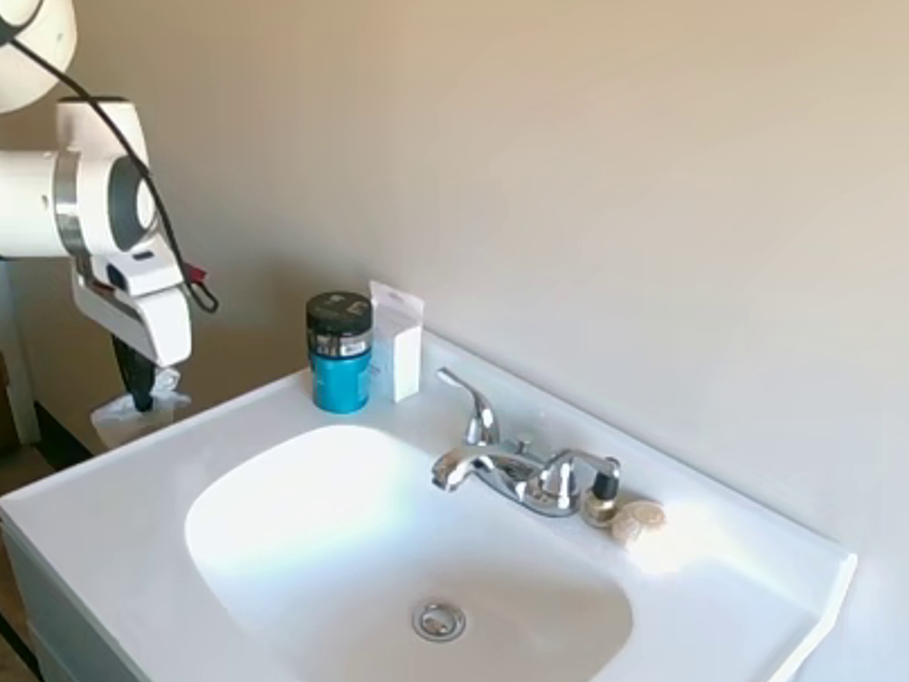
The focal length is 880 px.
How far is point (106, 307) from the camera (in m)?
0.960
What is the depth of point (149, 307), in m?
0.882
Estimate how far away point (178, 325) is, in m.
0.904
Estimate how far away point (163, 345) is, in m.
0.899
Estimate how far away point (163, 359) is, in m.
0.905
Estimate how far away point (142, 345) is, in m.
0.921
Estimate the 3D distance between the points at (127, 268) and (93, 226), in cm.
10.0
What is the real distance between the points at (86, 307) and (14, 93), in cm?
42.6
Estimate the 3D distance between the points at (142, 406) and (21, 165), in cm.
32.4
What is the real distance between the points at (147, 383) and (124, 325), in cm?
9.0
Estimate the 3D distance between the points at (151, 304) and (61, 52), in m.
0.316
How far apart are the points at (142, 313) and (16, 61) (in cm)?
33.0
